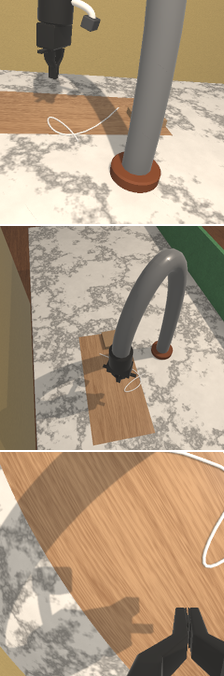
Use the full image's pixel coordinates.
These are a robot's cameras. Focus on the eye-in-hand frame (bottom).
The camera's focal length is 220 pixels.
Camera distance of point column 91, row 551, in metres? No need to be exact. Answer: About 0.23m.
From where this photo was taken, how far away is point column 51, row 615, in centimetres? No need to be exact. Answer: About 27cm.
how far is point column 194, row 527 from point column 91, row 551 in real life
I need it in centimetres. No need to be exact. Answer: About 11cm.
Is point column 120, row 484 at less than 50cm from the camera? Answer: Yes.
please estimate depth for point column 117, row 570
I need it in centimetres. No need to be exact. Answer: About 23cm.
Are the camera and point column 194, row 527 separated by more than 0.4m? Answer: No.
